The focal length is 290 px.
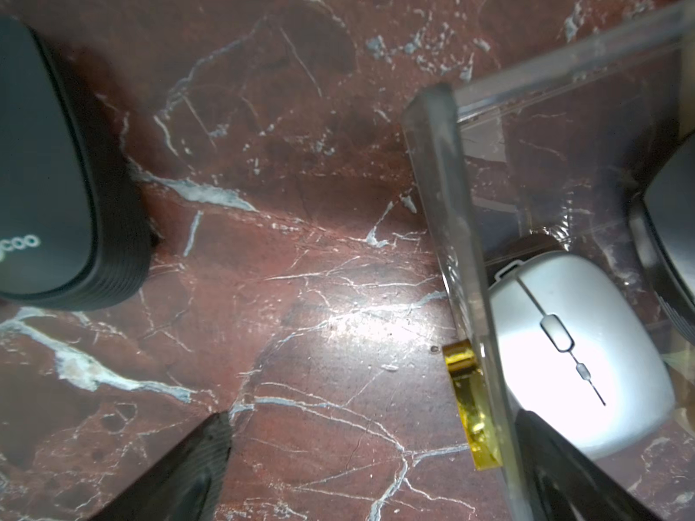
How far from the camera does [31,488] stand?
188mm

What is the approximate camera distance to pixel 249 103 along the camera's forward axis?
118 millimetres

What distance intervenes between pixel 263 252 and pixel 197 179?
0.04m

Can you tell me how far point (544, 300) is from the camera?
0.352 ft

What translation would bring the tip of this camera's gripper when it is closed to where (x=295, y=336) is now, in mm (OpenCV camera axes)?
(-34, -14, 56)

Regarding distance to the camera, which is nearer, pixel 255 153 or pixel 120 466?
pixel 255 153

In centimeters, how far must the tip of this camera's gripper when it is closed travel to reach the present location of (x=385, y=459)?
10.6

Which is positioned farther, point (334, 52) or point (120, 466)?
point (120, 466)

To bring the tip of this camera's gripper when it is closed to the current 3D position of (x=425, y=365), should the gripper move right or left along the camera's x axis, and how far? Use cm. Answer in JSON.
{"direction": "right", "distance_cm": 3.5}

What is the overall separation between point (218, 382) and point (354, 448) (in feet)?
0.28

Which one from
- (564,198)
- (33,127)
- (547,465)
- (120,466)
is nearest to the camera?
(547,465)

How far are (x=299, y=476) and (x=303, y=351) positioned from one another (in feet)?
0.28

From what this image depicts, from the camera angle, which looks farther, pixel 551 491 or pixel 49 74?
pixel 49 74

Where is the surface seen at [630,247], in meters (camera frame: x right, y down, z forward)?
(0.137, -0.006, 0.131)

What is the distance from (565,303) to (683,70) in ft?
0.33

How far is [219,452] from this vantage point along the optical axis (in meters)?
0.09

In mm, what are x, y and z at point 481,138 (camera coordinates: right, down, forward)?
(57, -48, 118)

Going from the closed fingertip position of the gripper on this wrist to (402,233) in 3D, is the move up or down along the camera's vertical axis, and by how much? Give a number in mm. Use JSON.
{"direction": "up", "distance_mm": 62}

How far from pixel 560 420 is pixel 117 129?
0.21 m

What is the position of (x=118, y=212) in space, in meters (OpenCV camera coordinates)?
(-0.085, -0.017, 0.117)

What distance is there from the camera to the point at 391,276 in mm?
139

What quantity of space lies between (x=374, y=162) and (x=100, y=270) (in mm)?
110

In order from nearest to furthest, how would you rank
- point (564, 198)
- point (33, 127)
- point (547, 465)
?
point (547, 465) < point (33, 127) < point (564, 198)

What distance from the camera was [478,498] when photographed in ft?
0.62

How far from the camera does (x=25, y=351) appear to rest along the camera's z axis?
158mm

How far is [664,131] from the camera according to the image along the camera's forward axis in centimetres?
11.4

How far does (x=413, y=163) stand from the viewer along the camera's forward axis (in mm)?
122
